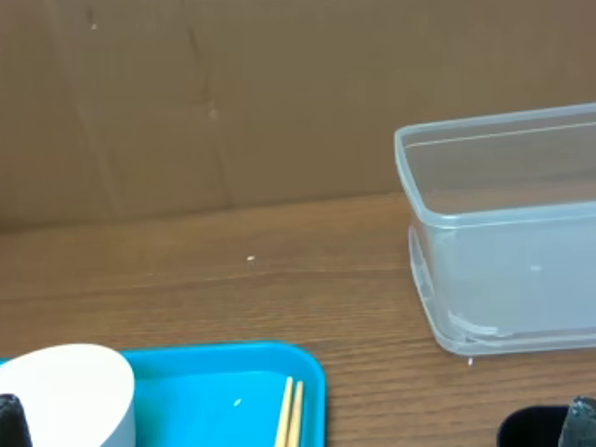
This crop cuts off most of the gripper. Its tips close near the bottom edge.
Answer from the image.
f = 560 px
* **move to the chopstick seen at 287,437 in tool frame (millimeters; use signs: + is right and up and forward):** -4, -177, 170
